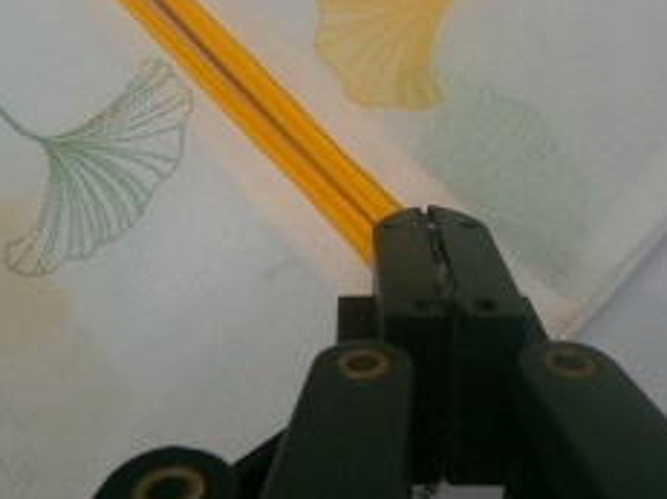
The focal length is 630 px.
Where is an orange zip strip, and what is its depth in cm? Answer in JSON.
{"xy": [345, 191], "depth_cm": 11.9}
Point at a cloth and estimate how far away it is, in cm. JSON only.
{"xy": [122, 263], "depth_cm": 13.0}
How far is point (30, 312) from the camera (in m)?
0.118
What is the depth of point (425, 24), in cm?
12.9
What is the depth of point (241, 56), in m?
0.139
